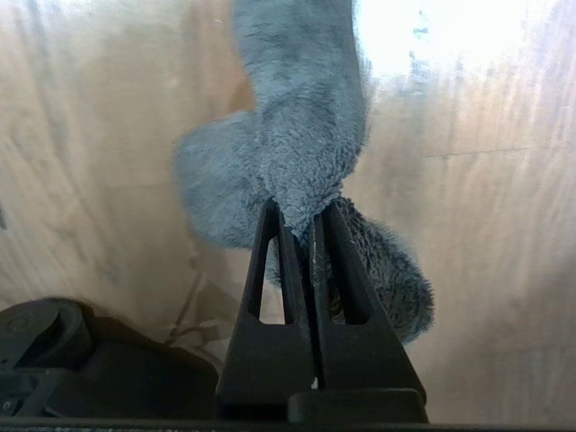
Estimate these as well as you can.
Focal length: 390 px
Operator: From where this photo was taken, how far away is the spot at (x=444, y=210)? Answer in centimetres.
Robot: 50.0
Operator: For this image, determine the depth of the spot at (x=519, y=264). Answer in centimetres.
Robot: 53.7
Operator: farther from camera: the spot at (x=54, y=194) or the spot at (x=518, y=375)?
Robot: spot at (x=518, y=375)
Operator: Could you estimate how far the spot at (x=183, y=248) is from the camera? Answer in centimetres.
Robot: 50.1
Operator: Which one's further back, the spot at (x=83, y=235) or the spot at (x=136, y=83)?
Robot: spot at (x=83, y=235)
Operator: Estimate the distance that separates the spot at (x=444, y=210) and the spot at (x=136, y=83). Answer in centimetres.
Robot: 40.0
Operator: Tell me the distance between the spot at (x=518, y=375) and the spot at (x=83, y=235). Answer in centimetres.
Robot: 68.1
Operator: How far apart are the spot at (x=54, y=194) and the spot at (x=519, y=264) in real space, point to point? Answer in centimetres.
Robot: 61.6
